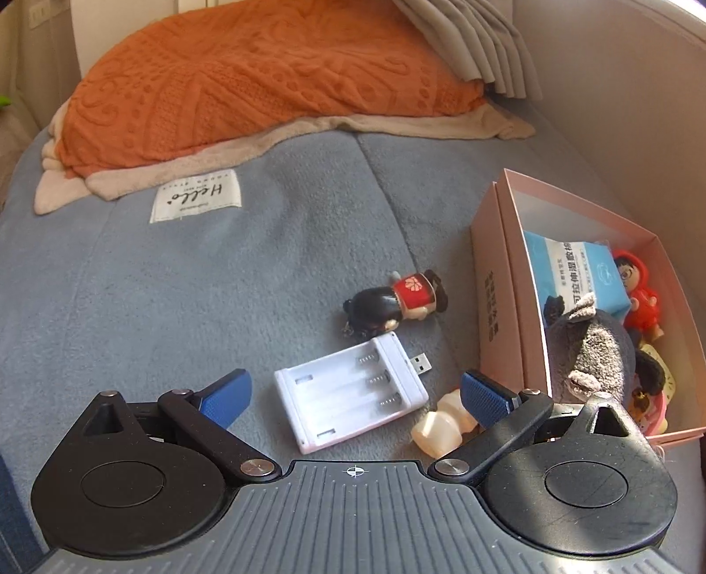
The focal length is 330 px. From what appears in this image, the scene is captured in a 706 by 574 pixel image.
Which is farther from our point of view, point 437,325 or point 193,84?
point 193,84

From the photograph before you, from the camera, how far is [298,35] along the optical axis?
360mm

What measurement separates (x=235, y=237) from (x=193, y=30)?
0.41 m

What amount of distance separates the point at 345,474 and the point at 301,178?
278 millimetres

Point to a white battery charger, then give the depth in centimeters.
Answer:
(353, 392), 17.9 centimeters

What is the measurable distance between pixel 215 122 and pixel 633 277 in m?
0.45

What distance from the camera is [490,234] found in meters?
0.22

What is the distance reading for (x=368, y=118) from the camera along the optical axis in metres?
0.35

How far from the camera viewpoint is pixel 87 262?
21.8 centimetres

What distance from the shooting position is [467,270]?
0.24 m

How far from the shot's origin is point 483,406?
0.11 metres

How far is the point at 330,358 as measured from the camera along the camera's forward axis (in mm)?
187

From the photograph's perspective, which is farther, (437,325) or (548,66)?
(548,66)

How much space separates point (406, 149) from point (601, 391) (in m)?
0.30

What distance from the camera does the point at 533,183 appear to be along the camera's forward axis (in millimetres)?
217

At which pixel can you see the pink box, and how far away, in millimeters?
[498, 282], 197 millimeters

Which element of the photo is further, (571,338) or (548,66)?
(548,66)

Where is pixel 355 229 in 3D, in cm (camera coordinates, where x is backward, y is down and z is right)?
(-26.0, -4.9, 0.1)

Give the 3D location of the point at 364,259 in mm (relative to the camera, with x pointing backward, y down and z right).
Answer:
(-244, -23, 8)

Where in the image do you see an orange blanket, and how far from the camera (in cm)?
(264, 74), 30.4 cm
